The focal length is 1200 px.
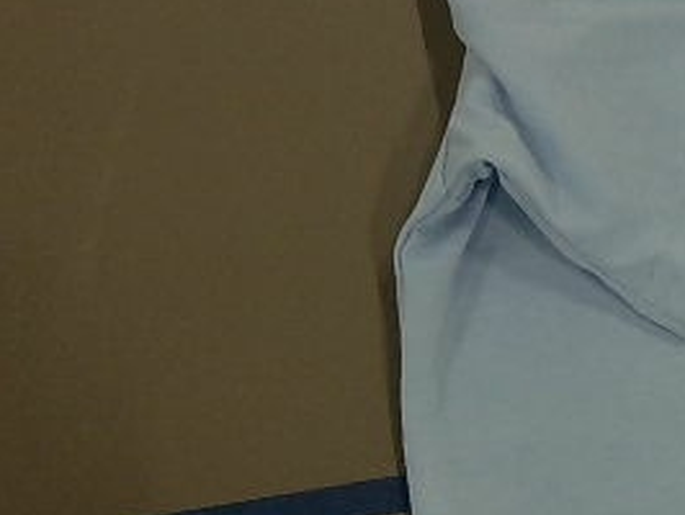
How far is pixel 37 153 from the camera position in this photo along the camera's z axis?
0.352m

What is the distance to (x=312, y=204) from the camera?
35.2 centimetres

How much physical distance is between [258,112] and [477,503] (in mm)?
131

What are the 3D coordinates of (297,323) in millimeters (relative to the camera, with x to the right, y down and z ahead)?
(-12, 18, 341)

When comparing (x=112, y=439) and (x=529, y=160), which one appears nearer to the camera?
(x=112, y=439)

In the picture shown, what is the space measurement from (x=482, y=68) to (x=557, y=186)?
0.043 m

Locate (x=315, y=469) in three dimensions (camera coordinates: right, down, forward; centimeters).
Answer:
(-0.7, 5.7, 32.7)

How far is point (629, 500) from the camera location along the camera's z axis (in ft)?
1.063

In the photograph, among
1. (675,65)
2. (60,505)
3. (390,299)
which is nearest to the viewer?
(60,505)

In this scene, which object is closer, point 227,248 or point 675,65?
point 227,248

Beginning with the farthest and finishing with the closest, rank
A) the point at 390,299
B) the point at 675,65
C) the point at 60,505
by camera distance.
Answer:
1. the point at 675,65
2. the point at 390,299
3. the point at 60,505

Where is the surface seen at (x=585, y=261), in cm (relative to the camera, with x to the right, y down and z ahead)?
(7.1, 0.1, 34.6)

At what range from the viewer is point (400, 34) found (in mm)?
371

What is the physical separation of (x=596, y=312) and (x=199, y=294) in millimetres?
112

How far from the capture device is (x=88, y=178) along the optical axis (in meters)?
0.351

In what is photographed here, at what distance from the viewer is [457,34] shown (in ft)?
1.222

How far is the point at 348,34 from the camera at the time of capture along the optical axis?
370 mm

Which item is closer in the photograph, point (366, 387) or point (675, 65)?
point (366, 387)

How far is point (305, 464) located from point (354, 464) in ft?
0.043

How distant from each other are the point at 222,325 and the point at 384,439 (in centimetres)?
5.5

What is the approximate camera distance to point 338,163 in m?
0.357

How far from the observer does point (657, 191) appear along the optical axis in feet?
1.169

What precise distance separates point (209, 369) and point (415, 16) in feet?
0.414
